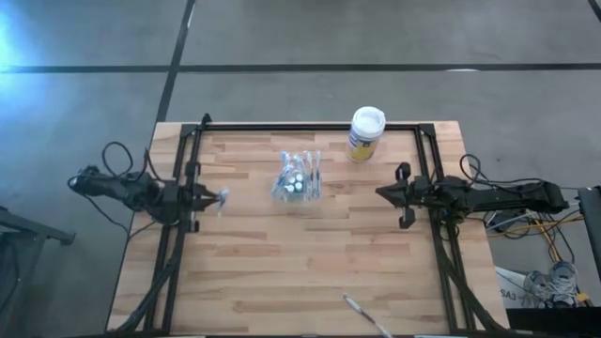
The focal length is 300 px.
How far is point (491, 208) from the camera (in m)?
0.88
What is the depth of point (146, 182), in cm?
70.1
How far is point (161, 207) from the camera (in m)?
0.78
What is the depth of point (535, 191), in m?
0.80
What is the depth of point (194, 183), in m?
0.79
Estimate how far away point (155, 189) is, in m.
0.73
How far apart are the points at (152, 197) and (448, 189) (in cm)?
74.6
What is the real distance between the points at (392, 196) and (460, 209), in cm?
18.7
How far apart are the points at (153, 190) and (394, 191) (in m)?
0.64
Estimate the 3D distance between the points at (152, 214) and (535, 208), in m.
1.11
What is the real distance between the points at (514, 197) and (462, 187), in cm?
16.6
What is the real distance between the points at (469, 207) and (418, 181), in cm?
18.5
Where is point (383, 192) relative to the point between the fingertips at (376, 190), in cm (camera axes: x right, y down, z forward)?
1.9, 0.5, -0.9
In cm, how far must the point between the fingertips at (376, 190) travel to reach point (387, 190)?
3.2
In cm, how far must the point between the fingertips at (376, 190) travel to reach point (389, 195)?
3.9
